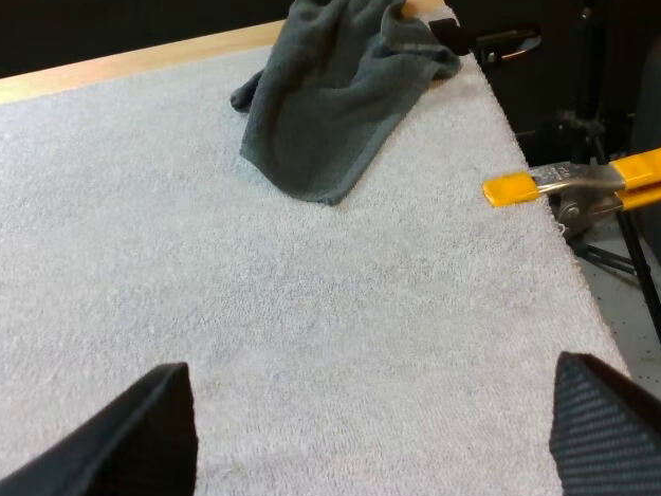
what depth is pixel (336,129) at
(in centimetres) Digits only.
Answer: 53.9
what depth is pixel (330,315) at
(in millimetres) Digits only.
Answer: 411
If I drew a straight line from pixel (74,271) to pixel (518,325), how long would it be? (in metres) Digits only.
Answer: 0.316
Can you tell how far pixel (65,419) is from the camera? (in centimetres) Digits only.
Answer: 38.6
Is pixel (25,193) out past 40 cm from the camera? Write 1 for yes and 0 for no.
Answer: 1
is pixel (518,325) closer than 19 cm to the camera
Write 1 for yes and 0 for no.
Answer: 0
